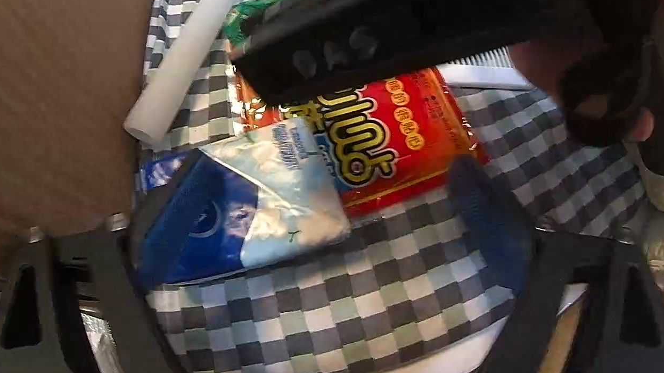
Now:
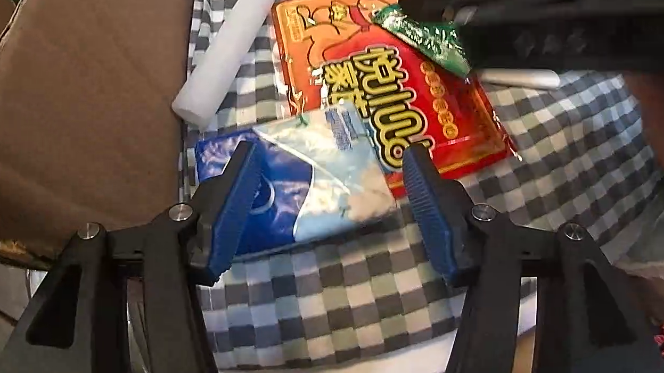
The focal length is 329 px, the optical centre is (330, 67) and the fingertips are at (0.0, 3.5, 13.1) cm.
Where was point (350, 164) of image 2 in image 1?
[298, 184]
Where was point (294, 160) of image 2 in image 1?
[240, 181]
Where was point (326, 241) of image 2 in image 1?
[279, 265]
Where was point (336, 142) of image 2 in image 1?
[283, 161]
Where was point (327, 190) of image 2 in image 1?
[274, 212]
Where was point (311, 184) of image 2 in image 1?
[258, 207]
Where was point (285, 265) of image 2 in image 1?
[241, 288]
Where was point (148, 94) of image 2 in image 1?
[99, 114]
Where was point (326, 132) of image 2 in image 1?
[273, 151]
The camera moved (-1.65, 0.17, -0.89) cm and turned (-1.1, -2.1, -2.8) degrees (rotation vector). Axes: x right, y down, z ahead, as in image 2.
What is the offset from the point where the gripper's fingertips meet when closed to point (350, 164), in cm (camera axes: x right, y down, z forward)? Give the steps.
In image 1: (298, 184)
Lens distortion: small
Without the rotation = (298, 184) rotated by (1.1, 2.1, 2.8) degrees = (305, 175)
Parallax in x = 305 − 350 = -45 px
Pixels from centre = 305 − 330 = -25 px
Depth = (focal length × move right − pixels from centre × move ahead) / parallax = (329 × (-1.65) − (-25) × (-0.89)) / (-45) = (-542.85 − 22.25) / (-45) = -565.1 / (-45) = 12.6 cm
Right of the camera = (x − centre x) × depth / focal length = (350 − 330) × 12.6 / 329 = 0.8 cm
Down from the camera = (y − centre y) × depth / focal length = (164 − 67) × 12.6 / 329 = 3.7 cm
Offset = (right, down, depth) − fingertips = (0.8, 3.7, 12.6) − (0.0, 3.5, 13.1) = (0.8, 0.2, -0.5) cm
Would closing now pinch that exact spot? yes
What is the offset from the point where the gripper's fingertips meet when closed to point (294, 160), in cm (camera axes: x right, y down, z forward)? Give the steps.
In image 1: (240, 181)
Lens distortion: too large to triangulate
Depth by eye ≈ 11.9 cm
Right of the camera ≈ -1.4 cm
Down from the camera ≈ 3.5 cm
Offset = (right, down, depth) − fingertips = (-1.4, 3.5, 11.9) − (0.0, 3.5, 13.1) = (-1.4, 0.0, -1.2) cm
Would closing now pinch that exact spot? yes
